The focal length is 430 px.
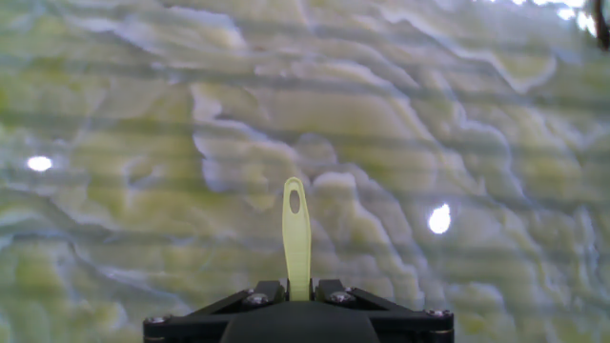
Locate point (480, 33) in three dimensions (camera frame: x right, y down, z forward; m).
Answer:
(0.131, -0.102, 0.329)

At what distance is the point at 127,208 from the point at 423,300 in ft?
0.743

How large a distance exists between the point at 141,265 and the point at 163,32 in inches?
6.63

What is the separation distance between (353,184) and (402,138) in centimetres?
5.1

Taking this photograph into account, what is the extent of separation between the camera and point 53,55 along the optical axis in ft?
1.013

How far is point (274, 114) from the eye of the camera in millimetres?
318

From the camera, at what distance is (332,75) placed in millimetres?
321

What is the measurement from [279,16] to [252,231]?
0.159 m

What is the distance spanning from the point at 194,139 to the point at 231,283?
0.354 feet

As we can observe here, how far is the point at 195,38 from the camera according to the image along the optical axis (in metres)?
0.315

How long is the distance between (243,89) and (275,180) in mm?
71

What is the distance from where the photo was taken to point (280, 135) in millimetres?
318

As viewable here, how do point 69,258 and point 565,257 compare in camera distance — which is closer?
point 69,258

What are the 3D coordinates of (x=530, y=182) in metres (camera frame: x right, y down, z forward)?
(0.169, 0.011, 0.329)

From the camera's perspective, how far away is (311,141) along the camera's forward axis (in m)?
0.319

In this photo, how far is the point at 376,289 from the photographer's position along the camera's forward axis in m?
0.319

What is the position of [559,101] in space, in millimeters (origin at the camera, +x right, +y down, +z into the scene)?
(192, -51, 332)

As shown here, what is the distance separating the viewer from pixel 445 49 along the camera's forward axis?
32.7cm

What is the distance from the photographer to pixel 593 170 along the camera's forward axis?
33.2 centimetres

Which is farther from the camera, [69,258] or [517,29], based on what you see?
[517,29]
